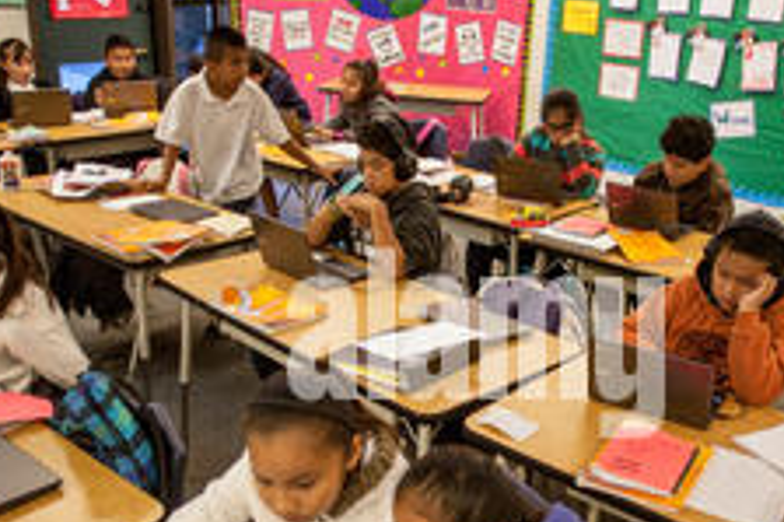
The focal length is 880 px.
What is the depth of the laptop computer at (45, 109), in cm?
495.7
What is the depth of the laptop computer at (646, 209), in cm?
399.8
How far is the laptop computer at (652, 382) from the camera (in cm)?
236.9
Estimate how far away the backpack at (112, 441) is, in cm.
200.4
